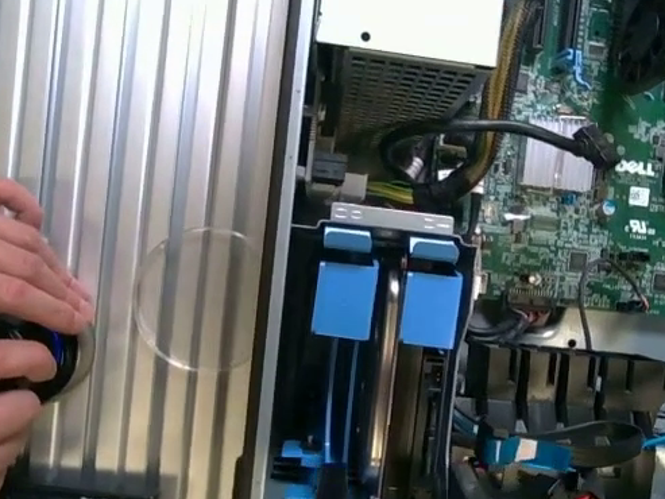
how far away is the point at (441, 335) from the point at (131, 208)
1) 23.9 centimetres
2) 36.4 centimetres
1
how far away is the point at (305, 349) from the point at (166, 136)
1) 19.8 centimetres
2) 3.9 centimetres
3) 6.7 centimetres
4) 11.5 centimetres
1
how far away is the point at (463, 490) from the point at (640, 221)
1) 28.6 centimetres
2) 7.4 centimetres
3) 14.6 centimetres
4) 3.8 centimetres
1
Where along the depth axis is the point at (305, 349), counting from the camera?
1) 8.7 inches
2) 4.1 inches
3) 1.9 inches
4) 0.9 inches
1
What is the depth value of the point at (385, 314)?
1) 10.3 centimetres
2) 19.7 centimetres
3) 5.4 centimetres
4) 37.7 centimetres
2
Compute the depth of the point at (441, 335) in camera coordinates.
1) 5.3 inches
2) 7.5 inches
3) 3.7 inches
2
